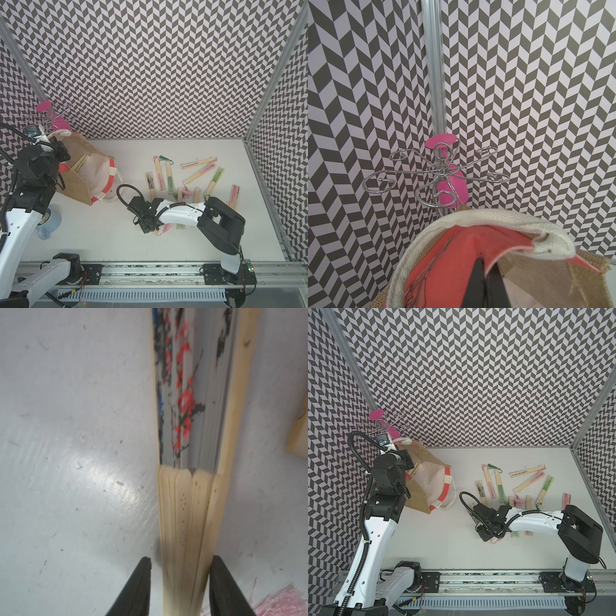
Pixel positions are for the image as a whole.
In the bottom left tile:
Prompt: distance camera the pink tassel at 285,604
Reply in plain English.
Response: In camera coordinates, the pink tassel at 285,604 has a depth of 102 mm.

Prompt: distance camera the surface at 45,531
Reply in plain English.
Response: In camera coordinates, the surface at 45,531 has a depth of 103 mm.

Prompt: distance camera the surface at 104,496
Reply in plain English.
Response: In camera coordinates, the surface at 104,496 has a depth of 96 mm.

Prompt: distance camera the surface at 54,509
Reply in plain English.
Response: In camera coordinates, the surface at 54,509 has a depth of 99 mm.

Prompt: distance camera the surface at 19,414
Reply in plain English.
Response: In camera coordinates, the surface at 19,414 has a depth of 89 mm.

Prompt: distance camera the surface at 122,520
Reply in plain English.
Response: In camera coordinates, the surface at 122,520 has a depth of 98 mm.

